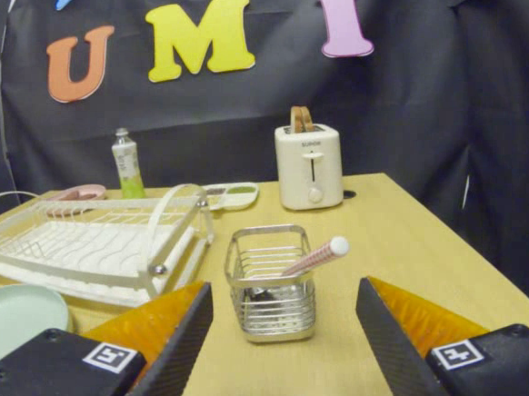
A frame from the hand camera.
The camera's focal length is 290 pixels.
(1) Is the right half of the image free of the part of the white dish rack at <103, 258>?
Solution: yes
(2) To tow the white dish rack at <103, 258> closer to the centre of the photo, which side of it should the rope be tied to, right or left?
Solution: right
